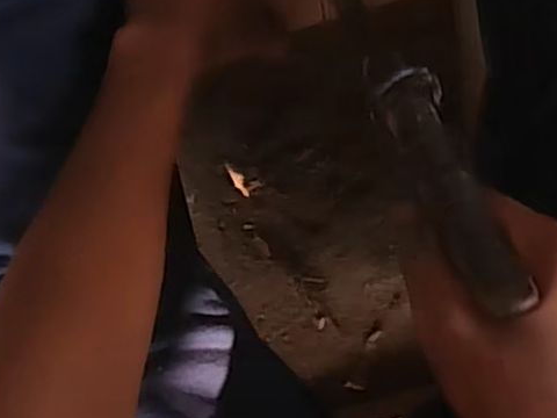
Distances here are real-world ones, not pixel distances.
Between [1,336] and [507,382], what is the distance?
0.591 ft

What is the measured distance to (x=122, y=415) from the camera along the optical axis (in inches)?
10.18

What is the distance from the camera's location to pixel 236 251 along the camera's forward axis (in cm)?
59.9

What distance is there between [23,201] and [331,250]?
0.338 m

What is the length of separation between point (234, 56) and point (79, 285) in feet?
0.668

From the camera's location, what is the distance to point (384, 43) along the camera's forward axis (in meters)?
0.582

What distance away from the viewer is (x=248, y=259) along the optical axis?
60.2cm

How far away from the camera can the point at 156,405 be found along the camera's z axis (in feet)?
1.110

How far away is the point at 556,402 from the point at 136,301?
0.523 feet

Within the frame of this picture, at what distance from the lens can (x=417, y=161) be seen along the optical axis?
307 millimetres

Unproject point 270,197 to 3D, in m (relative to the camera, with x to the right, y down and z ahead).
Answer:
(-0.009, -0.010, 0.602)

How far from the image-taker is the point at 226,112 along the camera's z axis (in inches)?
22.85

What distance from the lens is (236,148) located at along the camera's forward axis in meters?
0.589

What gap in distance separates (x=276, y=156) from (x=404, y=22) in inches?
5.86

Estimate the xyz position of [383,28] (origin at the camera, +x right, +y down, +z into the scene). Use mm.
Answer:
(82, -147, 578)

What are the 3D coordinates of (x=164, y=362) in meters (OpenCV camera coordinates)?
(-0.059, 0.078, 0.348)

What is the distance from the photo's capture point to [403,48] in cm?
58.4

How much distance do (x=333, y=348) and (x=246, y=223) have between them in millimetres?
131
